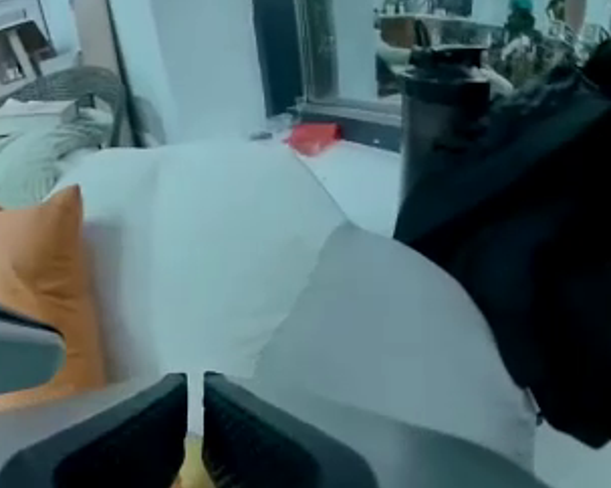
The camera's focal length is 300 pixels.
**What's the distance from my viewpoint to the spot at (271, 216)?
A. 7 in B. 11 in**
B

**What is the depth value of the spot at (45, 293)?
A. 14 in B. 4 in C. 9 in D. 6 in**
C

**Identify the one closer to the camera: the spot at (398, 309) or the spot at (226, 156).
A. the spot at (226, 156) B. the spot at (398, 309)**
B

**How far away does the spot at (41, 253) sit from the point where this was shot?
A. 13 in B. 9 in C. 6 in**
B

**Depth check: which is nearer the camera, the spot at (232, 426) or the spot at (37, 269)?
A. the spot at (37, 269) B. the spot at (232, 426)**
B

